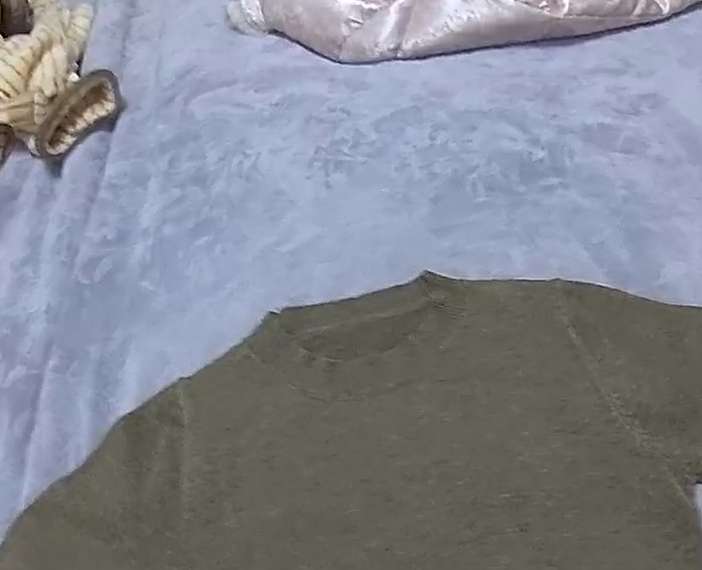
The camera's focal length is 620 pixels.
Depth of the spot at column 175, row 456 from the viewer? Tell me briefly.
Answer: It's roughly 47.9 cm from the lens.
Depth of the spot at column 573, row 222 from the viewer? Tell me briefly.
Answer: It's roughly 52.4 cm from the lens.
Depth of the spot at column 203, row 413 from the viewer? Tell me briefly.
Answer: It's roughly 49.4 cm from the lens.
Depth of the spot at column 680, row 535 from the viewer? Tell me briefly.
Answer: It's roughly 36.5 cm from the lens.
Depth of the spot at column 471, row 528 from the viewer? Tell me briefly.
Answer: It's roughly 40.2 cm from the lens.
Depth of the spot at column 642, row 562 from the viewer? Tell me briefly.
Answer: It's roughly 36.1 cm from the lens.
depth of the spot at column 39, row 514
Tell me briefly.
Answer: It's 47.0 cm away.
How much distance lies between the spot at column 39, row 514 and the spot at column 203, row 413, point to point? Tell me briefly.
Answer: Roughly 17.8 cm.
